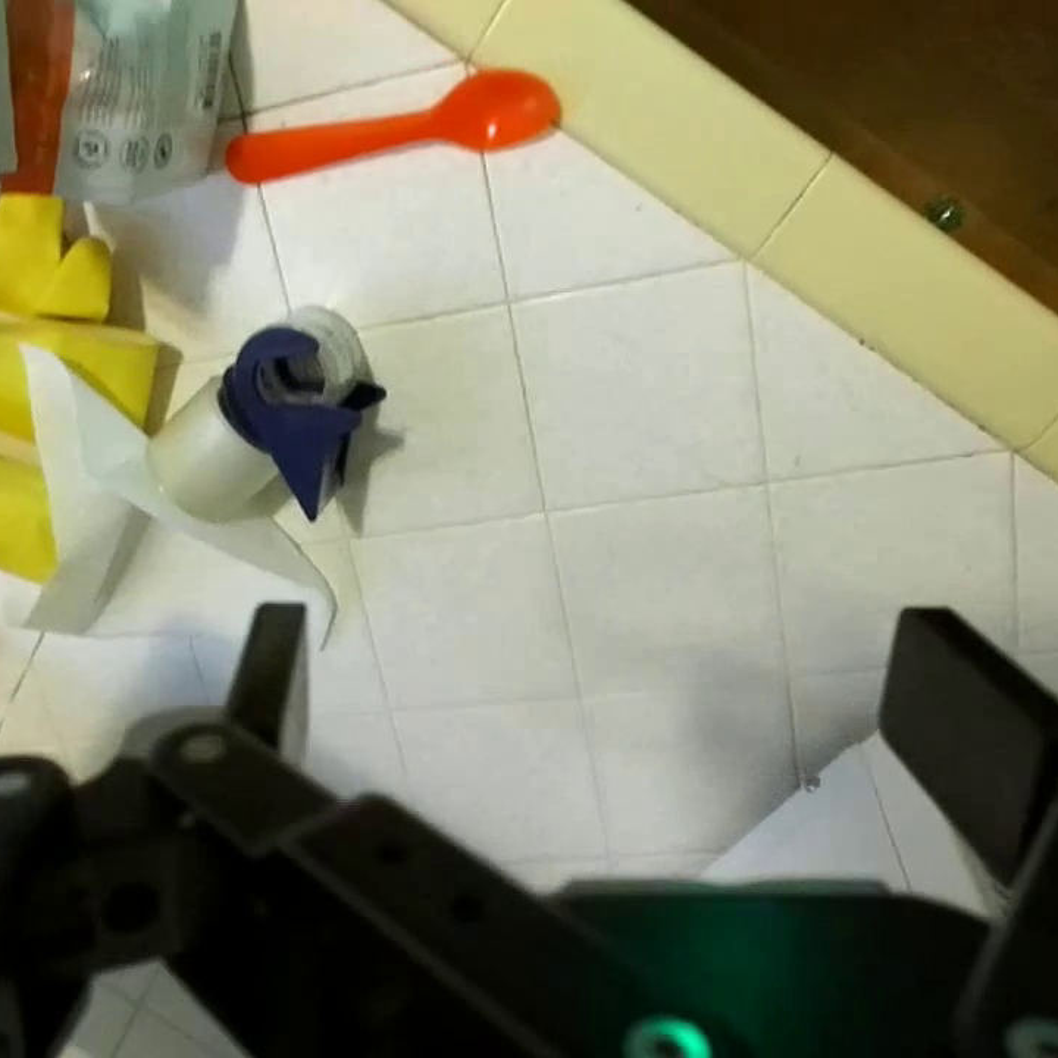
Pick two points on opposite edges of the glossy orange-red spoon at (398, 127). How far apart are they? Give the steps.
Real size ≈ 15.5 cm
Edge pixels: (227, 162), (556, 96)
Size in pixels = √((556 − 227)² + (162 − 96)²) = 336 px
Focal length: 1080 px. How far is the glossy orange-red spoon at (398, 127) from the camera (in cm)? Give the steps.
Distance = focal length × real size / size in pixels = 1080 × 15.5 / 336 = 49.8 cm
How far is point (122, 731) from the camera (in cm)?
65.6
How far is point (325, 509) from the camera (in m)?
0.574
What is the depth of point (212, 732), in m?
0.117
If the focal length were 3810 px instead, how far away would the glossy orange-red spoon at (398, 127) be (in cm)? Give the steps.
Distance = focal length × real size / size in pixels = 3810 × 15.5 / 336 = 175.8 cm
